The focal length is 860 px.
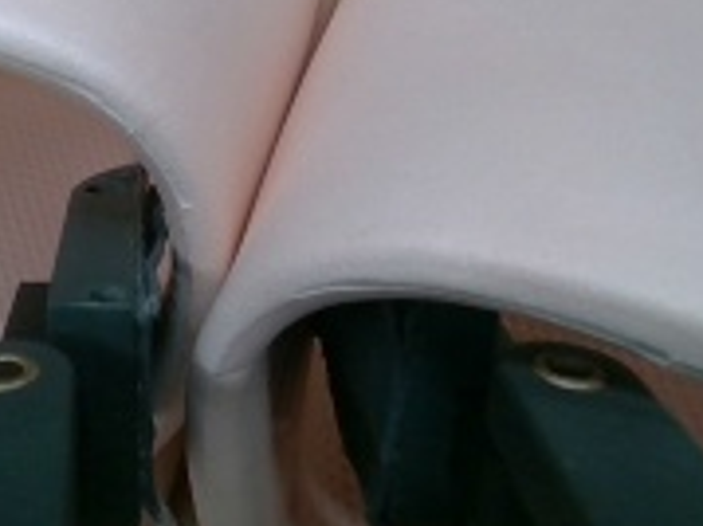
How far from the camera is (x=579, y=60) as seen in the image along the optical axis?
89 mm

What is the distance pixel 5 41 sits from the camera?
69mm

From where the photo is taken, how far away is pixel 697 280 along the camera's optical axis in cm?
7.2

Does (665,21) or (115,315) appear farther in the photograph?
(665,21)

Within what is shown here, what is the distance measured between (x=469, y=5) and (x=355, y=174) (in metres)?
0.030

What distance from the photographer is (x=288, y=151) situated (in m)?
0.089

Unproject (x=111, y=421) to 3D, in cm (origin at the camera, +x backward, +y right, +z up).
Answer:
(-7.8, -2.2, -1.5)

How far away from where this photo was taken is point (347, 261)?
0.071m

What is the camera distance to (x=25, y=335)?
79 millimetres

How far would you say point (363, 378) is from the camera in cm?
8.7

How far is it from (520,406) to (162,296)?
3.5 centimetres

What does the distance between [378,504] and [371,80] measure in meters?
0.042

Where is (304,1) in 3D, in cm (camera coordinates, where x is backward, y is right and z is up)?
(-11.9, -0.7, 3.7)

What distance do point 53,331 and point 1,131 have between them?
10.1 centimetres

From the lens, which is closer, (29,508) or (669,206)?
(29,508)

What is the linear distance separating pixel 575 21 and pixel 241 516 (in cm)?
6.2

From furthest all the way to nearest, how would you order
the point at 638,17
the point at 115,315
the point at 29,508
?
the point at 638,17
the point at 115,315
the point at 29,508

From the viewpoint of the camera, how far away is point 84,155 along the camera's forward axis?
0.533ft

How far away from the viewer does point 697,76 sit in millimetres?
90

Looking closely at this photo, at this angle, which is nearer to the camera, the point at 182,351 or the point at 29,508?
the point at 29,508

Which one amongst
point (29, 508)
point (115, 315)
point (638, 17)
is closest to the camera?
point (29, 508)

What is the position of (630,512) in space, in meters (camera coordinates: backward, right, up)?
(-0.060, 0.017, -0.016)
